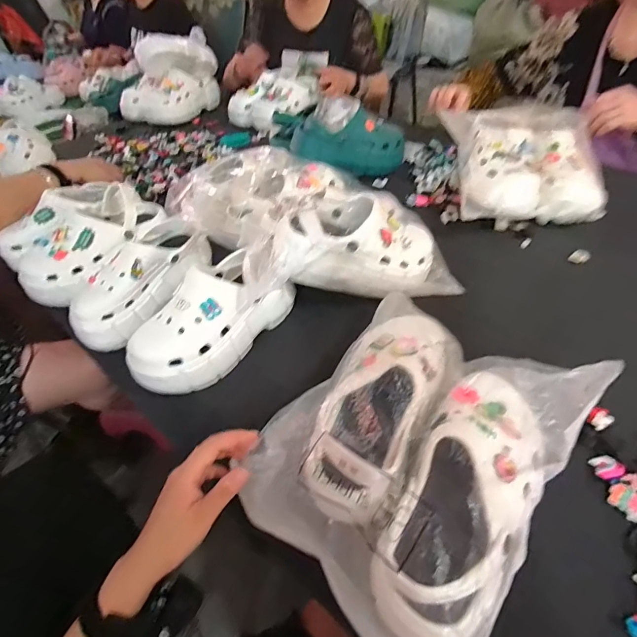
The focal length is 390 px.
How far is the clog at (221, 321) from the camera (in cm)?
53.0
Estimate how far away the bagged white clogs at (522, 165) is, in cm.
76.9
